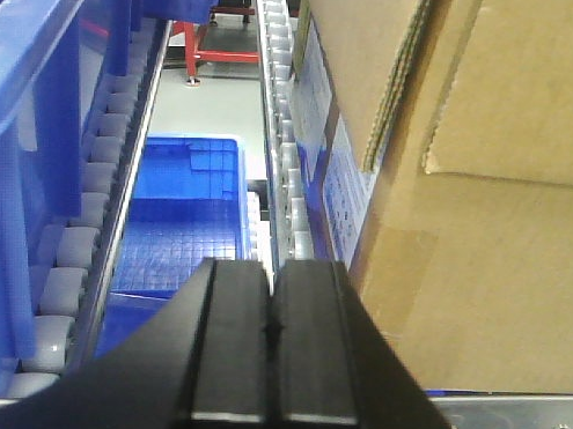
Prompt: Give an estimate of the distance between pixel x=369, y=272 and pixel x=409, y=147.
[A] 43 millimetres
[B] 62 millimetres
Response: [B]

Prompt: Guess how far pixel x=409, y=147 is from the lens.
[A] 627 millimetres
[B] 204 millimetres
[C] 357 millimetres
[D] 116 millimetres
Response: [B]

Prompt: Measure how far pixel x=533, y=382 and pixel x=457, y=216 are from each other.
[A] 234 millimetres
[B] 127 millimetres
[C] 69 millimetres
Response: [B]

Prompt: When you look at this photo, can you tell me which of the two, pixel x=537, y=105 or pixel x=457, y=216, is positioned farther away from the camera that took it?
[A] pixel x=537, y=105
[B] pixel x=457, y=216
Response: [B]

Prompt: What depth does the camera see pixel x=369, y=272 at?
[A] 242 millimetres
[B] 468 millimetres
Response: [A]

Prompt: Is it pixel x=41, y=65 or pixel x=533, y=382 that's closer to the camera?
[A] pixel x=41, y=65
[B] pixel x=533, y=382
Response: [A]

